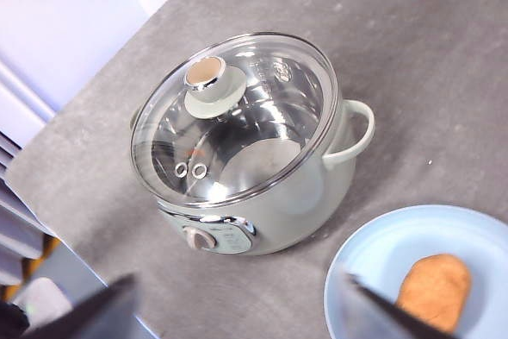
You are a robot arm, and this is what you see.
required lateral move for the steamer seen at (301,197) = right
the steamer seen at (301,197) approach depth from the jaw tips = 25 centimetres
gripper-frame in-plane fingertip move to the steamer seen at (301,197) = right: 6 centimetres, down: 6 centimetres
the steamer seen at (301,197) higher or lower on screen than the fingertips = higher
